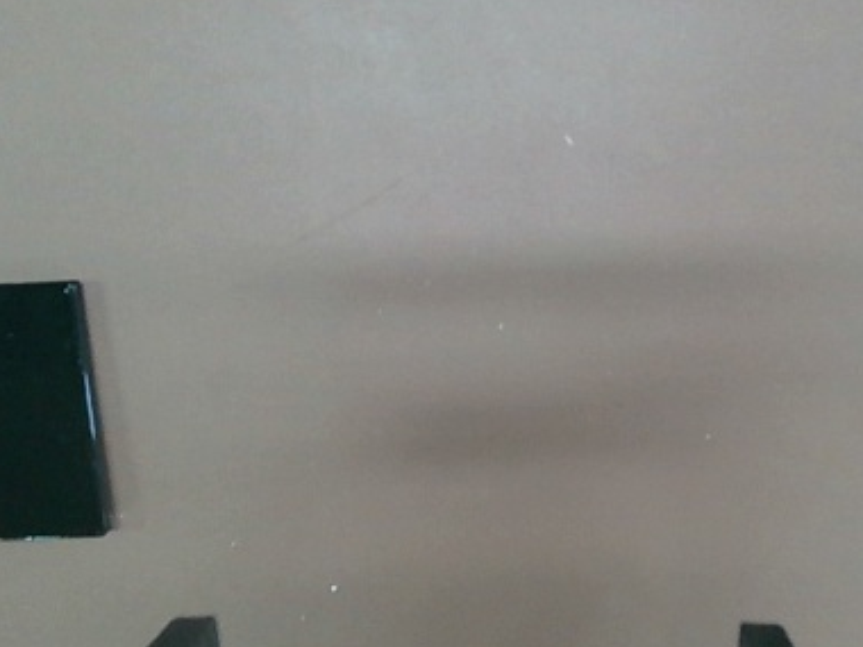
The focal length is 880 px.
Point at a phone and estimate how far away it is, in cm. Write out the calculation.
Position in the image: (23, 341)
Edges: (15, 284), (50, 536)
Size in the image = √((50 - 15)² + (536 - 284)²) = 254 px
Physical size ≈ 15.7 cm
Depth = focal length × physical size / size in the image = 880 × 15.7 / 254 = 54.4 cm
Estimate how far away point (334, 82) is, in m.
0.502
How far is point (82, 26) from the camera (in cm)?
49.0
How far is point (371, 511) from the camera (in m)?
0.552
